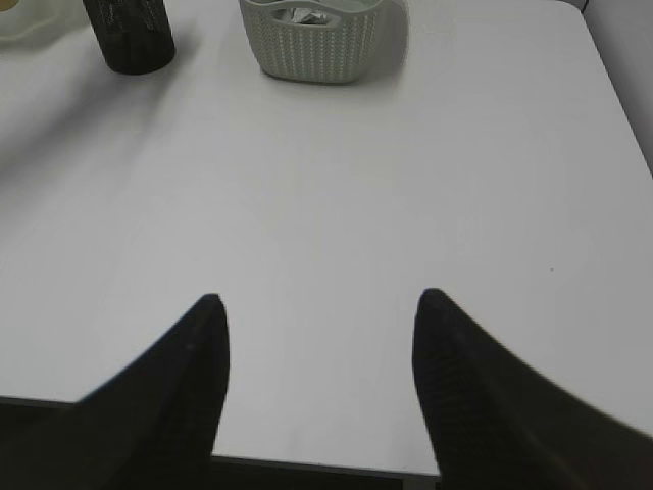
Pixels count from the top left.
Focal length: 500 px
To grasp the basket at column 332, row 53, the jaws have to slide right.
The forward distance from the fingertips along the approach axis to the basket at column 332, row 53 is 42.0 cm.
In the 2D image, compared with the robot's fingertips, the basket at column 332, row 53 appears higher.
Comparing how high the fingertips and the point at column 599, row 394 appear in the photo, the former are higher.
